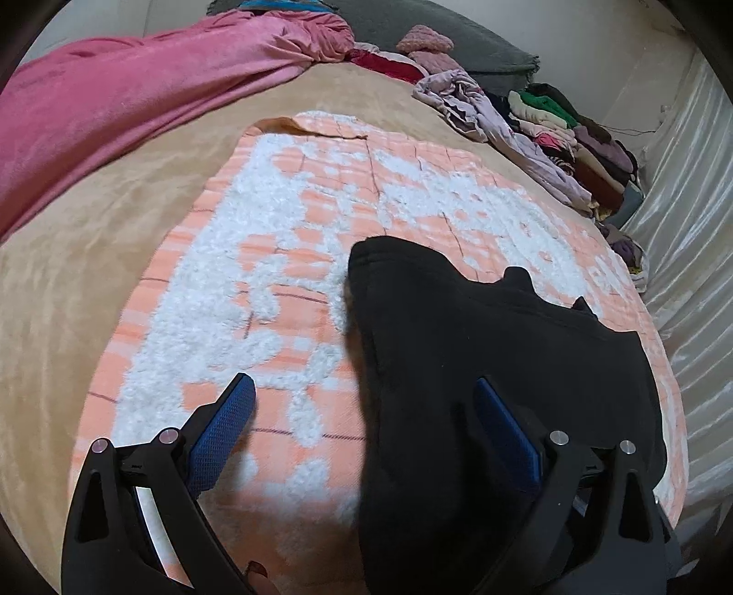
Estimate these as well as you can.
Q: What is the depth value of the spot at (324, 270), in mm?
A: 179 mm
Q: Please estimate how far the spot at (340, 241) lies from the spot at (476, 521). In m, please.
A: 0.194 m
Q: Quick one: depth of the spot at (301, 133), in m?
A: 0.303 m
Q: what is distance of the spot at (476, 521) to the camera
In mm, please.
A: 90 mm
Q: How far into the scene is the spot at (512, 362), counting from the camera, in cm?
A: 15.1 cm
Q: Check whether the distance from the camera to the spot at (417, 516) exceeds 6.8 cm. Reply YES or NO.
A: YES
